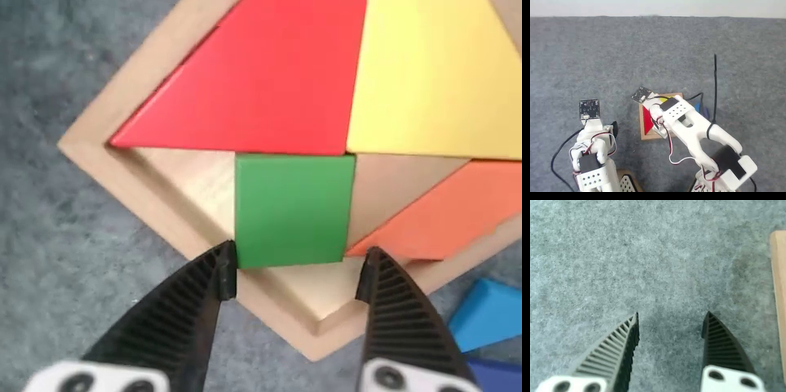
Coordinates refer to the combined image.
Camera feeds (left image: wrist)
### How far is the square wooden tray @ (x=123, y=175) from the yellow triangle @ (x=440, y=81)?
~98 millimetres

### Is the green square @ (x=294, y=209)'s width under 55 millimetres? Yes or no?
yes

